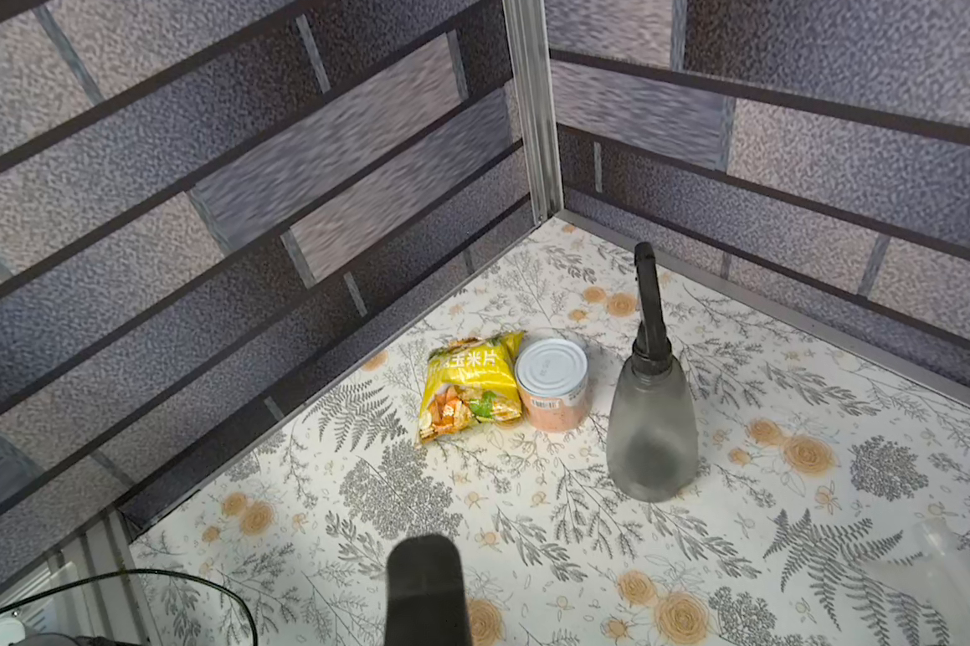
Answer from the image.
Project the centers of the translucent white nozzle located at 960,587 and the black spray nozzle located at 652,313 onto the image's horizontal axis. Which end of the resulting interval, right or left, comes from the black spray nozzle located at 652,313?
Options: left | right
Answer:
left
Someone sharing the camera's viewpoint is told to glance toward the translucent white nozzle located at 960,587. With 12 o'clock straight ahead, should they glance nearer 9 o'clock or 3 o'clock?
Options: 9 o'clock | 3 o'clock
Answer:
3 o'clock
If the rule is 'grab the translucent white nozzle located at 960,587 unless it is farther from the camera than the black spray nozzle located at 652,313', should the translucent white nozzle located at 960,587 be grabbed?
Options: yes | no
Answer:
yes
If pixel rows were numbered from the bottom of the photo upward, which of the translucent white nozzle located at 960,587 or the black spray nozzle located at 652,313 would sit on a lower-numbered row?
Options: the translucent white nozzle | the black spray nozzle
Answer:
the translucent white nozzle
